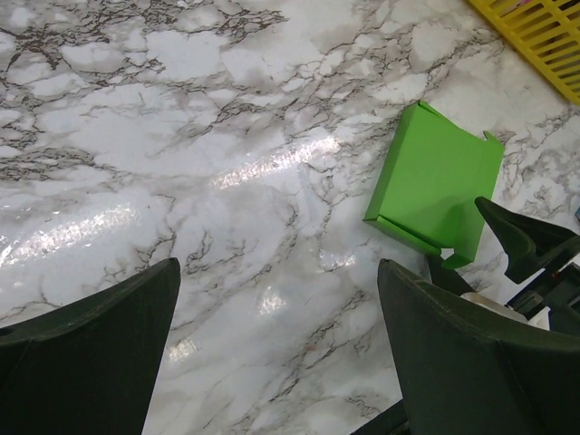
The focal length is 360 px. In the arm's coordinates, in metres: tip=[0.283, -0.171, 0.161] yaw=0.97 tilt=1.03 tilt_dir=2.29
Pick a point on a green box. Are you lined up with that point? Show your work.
Green box: pixel (438, 168)
Where the gripper would land if it went straight down: (214, 263)
Offset right in the picture ~ 0.203 m
Offset up in the picture ~ 0.089 m
Picture right, in the arm's axes = (cos(yaw), sin(yaw)) = (cos(0.97), sin(0.97)) = (0.565, 0.825)
Picture up, in the arm's axes = (-sin(yaw), cos(yaw)) = (-0.825, 0.565)
Move = offset right * picture right + offset up * picture up = 0.203 * (0.565, 0.825) + 0.089 * (-0.825, 0.565) = (0.041, 0.218) m
Target = tip + move = (0.283, -0.171) + (0.041, 0.218) = (0.324, 0.047) m
Length of the move = sqrt(0.041**2 + 0.218**2) = 0.222 m
Lined up (within 0.02 m)? 0.222 >= 0.02, so no
